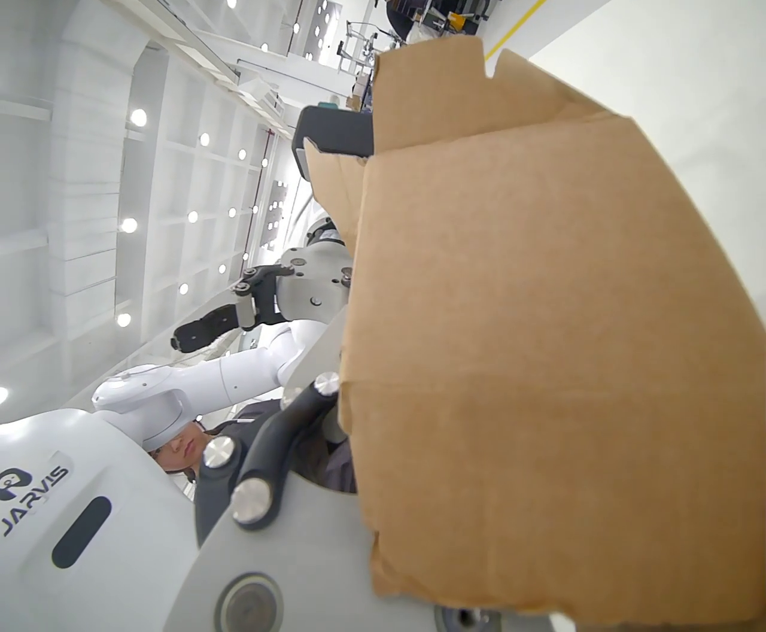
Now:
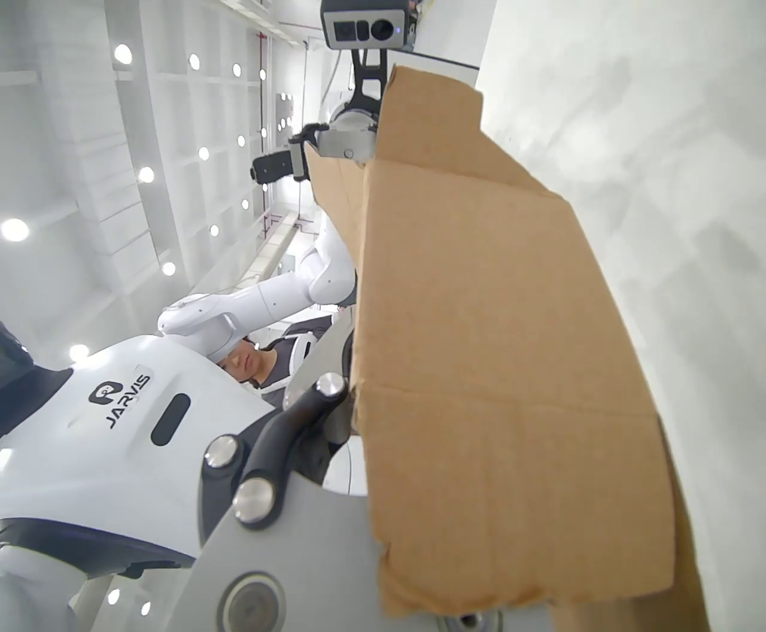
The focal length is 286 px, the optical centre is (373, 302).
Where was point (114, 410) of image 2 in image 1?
[13, 511]
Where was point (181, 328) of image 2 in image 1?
[118, 403]
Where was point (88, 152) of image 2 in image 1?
[76, 194]
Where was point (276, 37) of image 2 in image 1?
[283, 136]
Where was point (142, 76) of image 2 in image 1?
[151, 140]
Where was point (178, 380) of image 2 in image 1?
[101, 478]
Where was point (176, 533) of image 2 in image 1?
out of view
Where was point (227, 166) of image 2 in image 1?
[213, 231]
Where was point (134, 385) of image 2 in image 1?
[46, 480]
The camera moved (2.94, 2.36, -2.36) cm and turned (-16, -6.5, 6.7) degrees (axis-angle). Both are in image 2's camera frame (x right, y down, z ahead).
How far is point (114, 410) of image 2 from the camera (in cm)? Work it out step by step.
In image 1: (13, 511)
Lens distortion: too large to triangulate
Depth by eye: about 30.6 cm
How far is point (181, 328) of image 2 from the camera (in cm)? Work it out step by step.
In image 1: (118, 403)
Lens distortion: too large to triangulate
Depth by eye: about 51.7 cm
